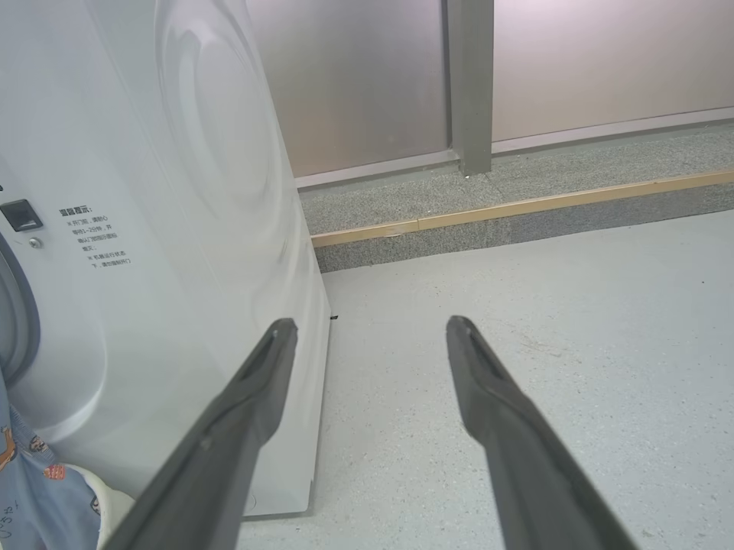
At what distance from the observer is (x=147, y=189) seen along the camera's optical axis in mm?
261

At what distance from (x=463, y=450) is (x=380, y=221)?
611 mm

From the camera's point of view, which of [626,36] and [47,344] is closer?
[47,344]

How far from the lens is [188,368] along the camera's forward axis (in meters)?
0.329

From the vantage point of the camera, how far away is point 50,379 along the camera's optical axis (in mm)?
367

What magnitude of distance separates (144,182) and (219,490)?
0.834 ft

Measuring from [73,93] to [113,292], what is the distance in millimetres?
140

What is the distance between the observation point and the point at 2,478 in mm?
348

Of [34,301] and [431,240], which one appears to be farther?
[431,240]

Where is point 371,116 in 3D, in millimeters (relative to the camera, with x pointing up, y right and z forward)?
(477, 13, 1124)

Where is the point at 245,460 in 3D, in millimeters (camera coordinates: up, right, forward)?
(-37, -24, 75)

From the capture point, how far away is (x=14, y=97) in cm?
20.9

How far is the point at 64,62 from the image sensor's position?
20.5cm

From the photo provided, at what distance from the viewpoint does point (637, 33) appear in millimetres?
992

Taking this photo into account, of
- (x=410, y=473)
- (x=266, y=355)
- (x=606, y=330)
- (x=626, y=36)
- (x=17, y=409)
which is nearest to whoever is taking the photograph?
(x=266, y=355)

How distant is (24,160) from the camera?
0.230 meters

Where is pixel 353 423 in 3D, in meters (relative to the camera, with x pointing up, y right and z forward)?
(-0.246, -0.022, 0.623)

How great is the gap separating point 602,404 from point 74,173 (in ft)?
2.288

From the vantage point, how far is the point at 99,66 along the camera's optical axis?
22.4cm

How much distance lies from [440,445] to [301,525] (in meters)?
0.222

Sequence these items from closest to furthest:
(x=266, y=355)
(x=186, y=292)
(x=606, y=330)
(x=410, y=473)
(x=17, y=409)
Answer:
(x=266, y=355)
(x=186, y=292)
(x=17, y=409)
(x=410, y=473)
(x=606, y=330)

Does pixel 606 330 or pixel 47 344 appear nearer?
pixel 47 344

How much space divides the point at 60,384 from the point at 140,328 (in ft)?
0.503
